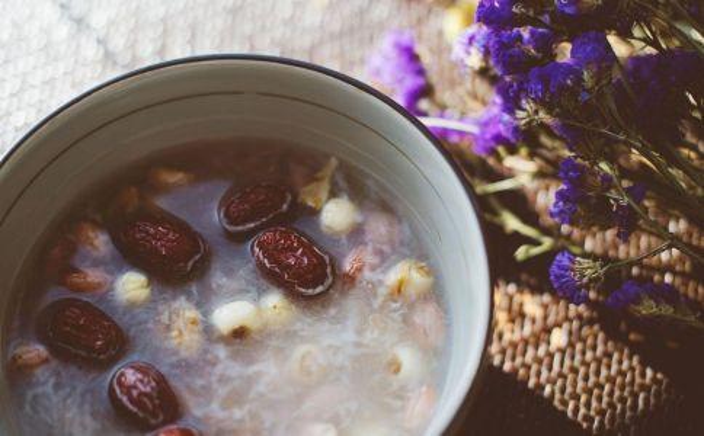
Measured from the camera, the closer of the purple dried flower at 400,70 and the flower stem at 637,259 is the flower stem.
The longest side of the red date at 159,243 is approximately 29 mm.
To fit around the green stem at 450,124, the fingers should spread 3 mm.
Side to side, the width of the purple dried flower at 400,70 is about 17 mm.
